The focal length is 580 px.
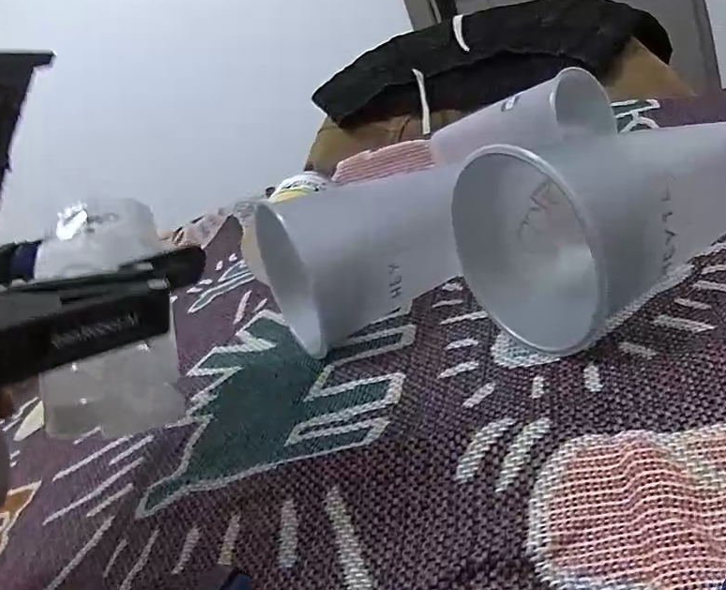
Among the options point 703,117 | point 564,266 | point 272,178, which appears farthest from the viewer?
point 272,178

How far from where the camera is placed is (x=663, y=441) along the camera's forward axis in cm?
15.3

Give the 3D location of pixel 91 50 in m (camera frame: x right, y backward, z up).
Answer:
(-1.051, -1.874, 0.949)

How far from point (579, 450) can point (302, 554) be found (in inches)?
3.88

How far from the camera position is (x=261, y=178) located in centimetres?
200.2

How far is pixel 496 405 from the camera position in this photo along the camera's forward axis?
8.06 inches

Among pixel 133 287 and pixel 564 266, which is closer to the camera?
pixel 133 287

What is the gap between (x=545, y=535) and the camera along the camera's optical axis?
0.145 metres

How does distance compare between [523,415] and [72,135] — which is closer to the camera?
[523,415]

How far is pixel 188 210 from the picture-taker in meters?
2.107

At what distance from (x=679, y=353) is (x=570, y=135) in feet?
0.837

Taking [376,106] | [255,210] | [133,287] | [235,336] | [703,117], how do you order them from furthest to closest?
[376,106] > [703,117] > [235,336] > [255,210] > [133,287]

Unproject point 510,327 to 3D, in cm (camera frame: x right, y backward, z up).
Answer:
(6.4, -24.6, -1.4)

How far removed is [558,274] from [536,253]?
14mm

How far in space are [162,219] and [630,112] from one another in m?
1.942

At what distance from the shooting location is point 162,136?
78.34 inches

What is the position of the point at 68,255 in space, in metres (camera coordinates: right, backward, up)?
(-0.136, -0.242, 0.024)

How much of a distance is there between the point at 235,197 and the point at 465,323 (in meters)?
1.881

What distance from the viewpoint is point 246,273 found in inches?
20.07

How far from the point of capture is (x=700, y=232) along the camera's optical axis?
0.221 meters

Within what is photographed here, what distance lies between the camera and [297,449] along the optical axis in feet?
0.762

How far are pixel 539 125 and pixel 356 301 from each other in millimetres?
226

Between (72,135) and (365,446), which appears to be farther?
(72,135)
